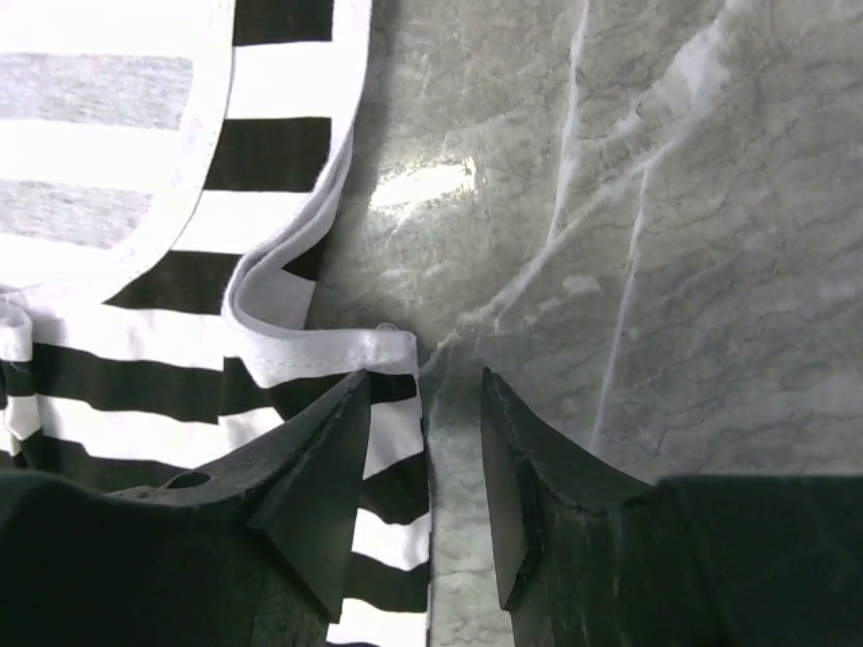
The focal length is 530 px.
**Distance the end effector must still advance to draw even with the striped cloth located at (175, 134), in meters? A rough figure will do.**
About 0.06 m, forward only.

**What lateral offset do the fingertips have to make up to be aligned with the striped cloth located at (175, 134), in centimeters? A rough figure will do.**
7 cm to the left or so.

